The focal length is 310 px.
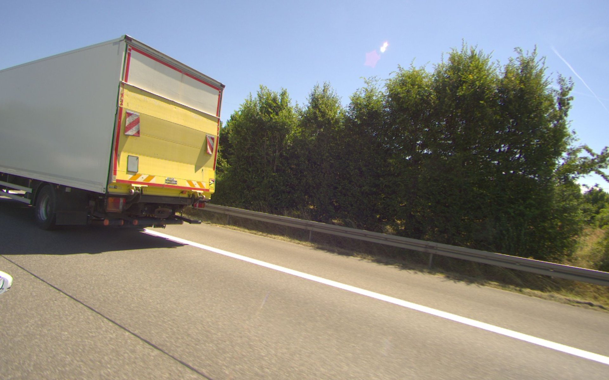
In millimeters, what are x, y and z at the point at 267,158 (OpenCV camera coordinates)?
(-1970, -1975, 15919)

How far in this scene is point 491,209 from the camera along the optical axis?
10374 millimetres

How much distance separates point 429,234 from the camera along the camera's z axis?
1107 centimetres

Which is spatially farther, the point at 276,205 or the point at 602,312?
the point at 276,205

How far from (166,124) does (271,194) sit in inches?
368

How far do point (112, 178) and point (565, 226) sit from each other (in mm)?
11959

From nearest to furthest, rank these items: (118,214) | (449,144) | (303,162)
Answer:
(118,214) → (449,144) → (303,162)

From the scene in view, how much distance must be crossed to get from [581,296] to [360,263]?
19.7 ft

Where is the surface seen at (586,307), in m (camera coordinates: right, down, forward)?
(5.96, 2.24, 6.66)

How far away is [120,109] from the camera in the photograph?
224 inches

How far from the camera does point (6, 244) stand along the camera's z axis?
5630 mm

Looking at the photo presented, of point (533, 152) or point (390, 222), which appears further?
point (390, 222)

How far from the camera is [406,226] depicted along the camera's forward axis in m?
11.4

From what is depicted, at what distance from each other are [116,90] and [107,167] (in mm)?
1381

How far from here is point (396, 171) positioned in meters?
12.2

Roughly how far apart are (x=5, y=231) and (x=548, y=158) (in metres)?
14.7

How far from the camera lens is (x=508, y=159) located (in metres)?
10.1

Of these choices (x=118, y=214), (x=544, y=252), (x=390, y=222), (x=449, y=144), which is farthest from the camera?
(x=390, y=222)

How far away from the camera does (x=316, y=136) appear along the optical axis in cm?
1476

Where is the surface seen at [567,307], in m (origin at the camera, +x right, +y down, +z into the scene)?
(5.54, 2.21, 6.62)

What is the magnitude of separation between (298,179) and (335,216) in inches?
127

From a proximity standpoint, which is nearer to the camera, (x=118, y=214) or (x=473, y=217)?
(x=118, y=214)

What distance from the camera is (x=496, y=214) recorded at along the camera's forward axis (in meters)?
10.1
